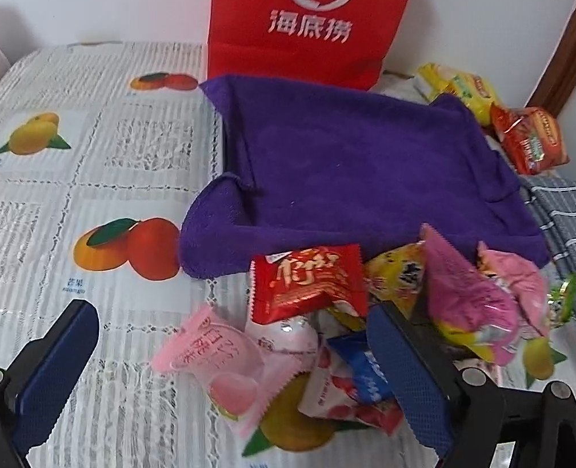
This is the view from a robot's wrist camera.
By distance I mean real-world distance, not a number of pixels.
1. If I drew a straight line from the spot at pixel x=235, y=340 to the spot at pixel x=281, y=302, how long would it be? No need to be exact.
35 mm
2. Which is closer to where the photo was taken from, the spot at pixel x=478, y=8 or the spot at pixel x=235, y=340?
The spot at pixel x=235, y=340
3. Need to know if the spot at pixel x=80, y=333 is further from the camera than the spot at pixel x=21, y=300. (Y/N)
N
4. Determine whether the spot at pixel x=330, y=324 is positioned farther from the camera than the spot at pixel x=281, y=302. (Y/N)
Y
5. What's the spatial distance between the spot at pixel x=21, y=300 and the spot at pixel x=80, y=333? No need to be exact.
157 mm
